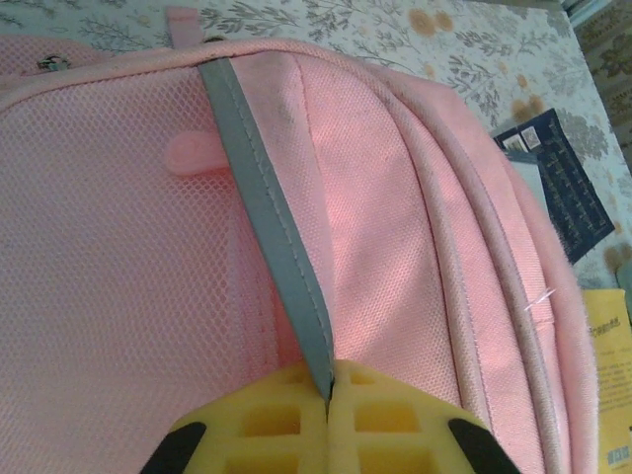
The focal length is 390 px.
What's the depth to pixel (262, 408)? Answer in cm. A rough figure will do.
7 centimetres
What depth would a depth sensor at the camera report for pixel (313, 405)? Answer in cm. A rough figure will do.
7 centimetres
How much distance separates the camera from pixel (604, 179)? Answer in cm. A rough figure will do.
56 centimetres
